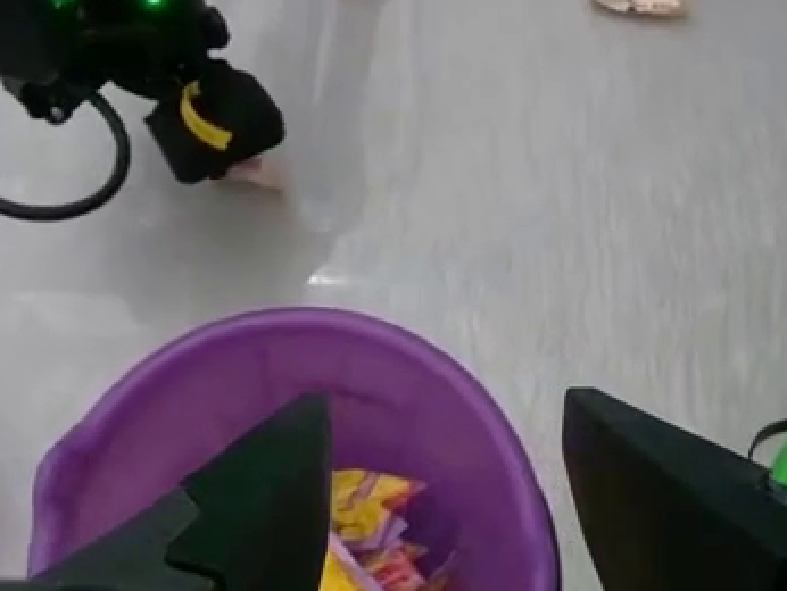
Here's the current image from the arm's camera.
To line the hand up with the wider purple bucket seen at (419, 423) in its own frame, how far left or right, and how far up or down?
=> right 6 mm, down 89 mm
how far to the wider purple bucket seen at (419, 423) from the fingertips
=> approx. 187 mm
